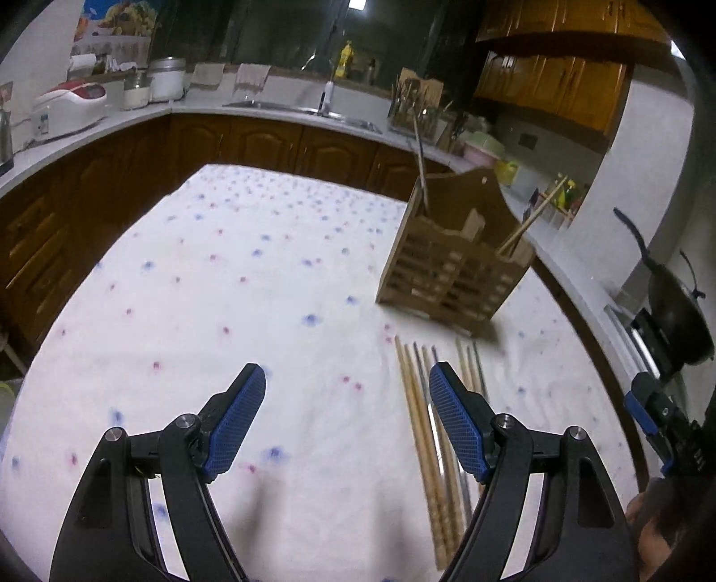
So how far is the spot at pixel column 428, row 130 from the spot at pixel column 196, row 191, in centimetres?
147.1 centimeters
How far back from the lens is the spot at pixel column 357, row 147, in centimetres?
112.2 centimeters
Which is closer to where the photo was taken from, the spot at pixel column 500, row 210 or the spot at pixel column 415, row 65?
the spot at pixel column 500, row 210
Find the distance between the spot at pixel column 233, row 434 and the spot at pixel column 282, row 515. Use centimetres.
11.4 centimeters
The spot at pixel column 282, row 515: less than 25 centimeters from camera?
yes
distance camera the spot at pixel column 428, row 130
Use centimetres.
138.4 centimeters
At what distance from the camera does the spot at pixel column 196, row 191 appear, in centimetres?
40.5 centimeters
